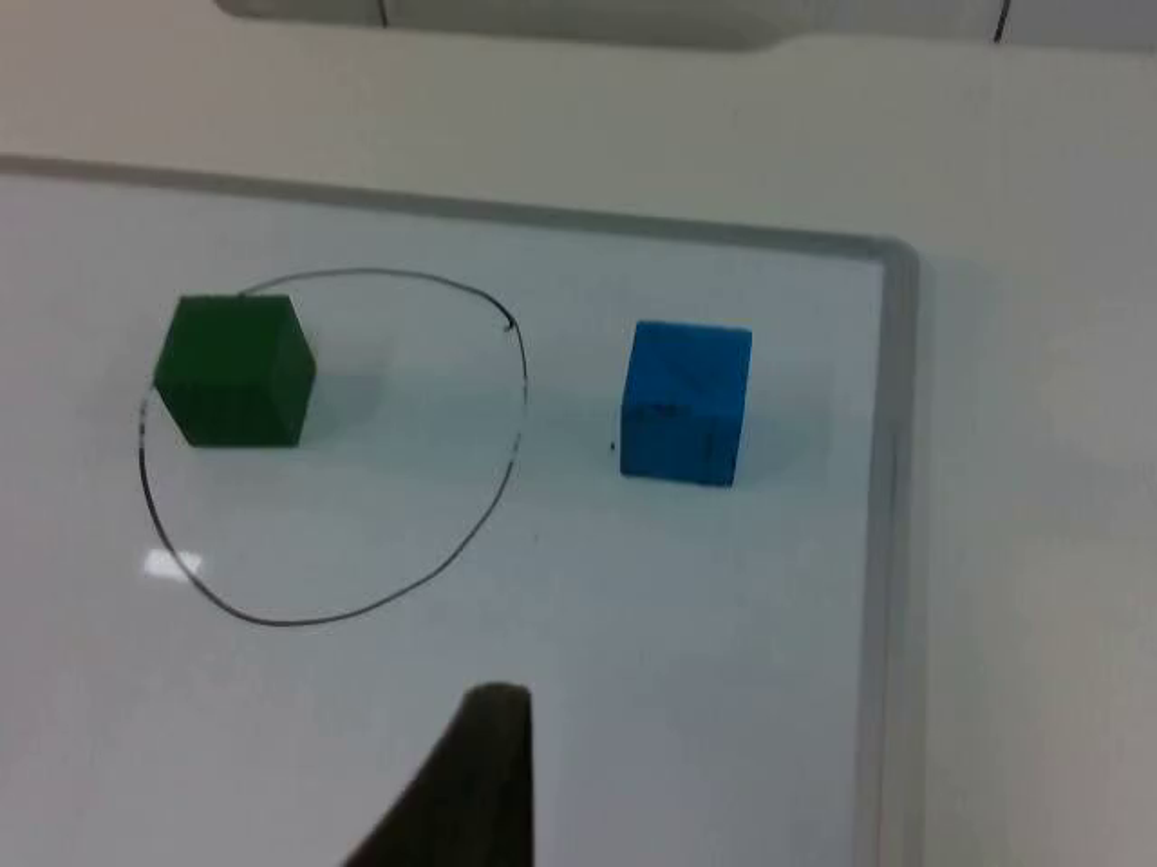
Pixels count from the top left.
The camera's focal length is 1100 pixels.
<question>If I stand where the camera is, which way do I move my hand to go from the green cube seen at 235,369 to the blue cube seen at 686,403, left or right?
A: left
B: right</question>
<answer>B</answer>
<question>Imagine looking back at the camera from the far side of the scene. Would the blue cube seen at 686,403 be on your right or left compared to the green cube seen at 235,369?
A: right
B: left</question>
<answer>B</answer>
